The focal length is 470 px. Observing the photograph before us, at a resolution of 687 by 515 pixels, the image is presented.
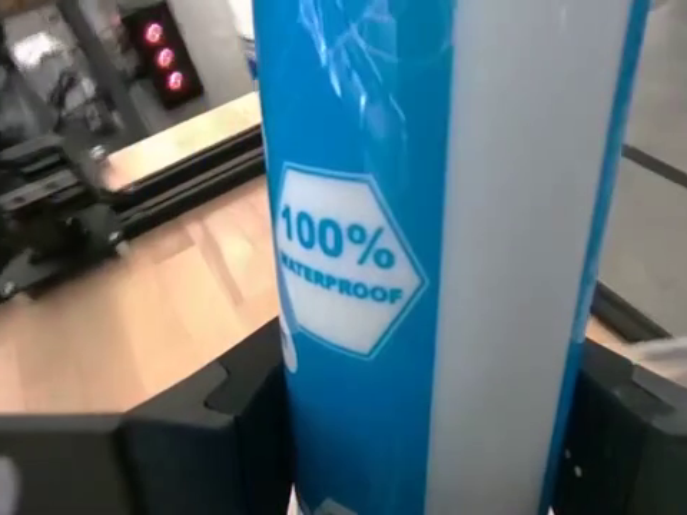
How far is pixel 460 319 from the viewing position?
60 mm

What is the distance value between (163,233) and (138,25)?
2193mm

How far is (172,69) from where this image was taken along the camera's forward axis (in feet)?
7.989

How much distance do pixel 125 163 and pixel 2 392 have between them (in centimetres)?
31.1

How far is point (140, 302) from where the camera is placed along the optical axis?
465 millimetres

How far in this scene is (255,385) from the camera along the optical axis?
0.069m

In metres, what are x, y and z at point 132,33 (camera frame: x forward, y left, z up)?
(2.285, 1.011, 1.075)

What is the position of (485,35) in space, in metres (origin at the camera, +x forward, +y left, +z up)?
(0.049, -0.015, 0.024)

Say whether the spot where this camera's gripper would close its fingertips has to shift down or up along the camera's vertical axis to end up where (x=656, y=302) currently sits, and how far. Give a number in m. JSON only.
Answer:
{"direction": "down", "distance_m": 0.100}

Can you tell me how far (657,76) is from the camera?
1806 mm

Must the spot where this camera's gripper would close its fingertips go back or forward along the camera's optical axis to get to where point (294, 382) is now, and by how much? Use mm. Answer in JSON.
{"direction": "back", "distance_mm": 33}

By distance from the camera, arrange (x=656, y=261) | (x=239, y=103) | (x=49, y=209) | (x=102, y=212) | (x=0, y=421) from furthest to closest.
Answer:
(x=656, y=261) → (x=239, y=103) → (x=102, y=212) → (x=49, y=209) → (x=0, y=421)

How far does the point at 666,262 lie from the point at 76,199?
1.424 meters

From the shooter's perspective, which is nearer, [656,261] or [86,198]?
[86,198]

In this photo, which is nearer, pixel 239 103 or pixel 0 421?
pixel 0 421

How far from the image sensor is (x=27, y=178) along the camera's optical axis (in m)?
0.312

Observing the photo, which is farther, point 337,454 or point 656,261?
point 656,261

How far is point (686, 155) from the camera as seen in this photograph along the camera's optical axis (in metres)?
1.490

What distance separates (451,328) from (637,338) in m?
0.343

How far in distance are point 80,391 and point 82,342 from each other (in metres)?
0.053

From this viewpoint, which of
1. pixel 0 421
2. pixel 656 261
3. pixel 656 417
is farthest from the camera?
pixel 656 261

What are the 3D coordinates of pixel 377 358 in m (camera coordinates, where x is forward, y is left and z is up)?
(0.064, -0.005, -0.014)

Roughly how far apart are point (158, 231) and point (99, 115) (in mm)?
1865

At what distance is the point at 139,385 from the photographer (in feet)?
1.316

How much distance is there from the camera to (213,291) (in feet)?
1.501

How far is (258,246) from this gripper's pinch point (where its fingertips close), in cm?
39.3

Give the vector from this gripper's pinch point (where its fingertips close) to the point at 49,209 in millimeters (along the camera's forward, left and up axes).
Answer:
(219, 217, 52)
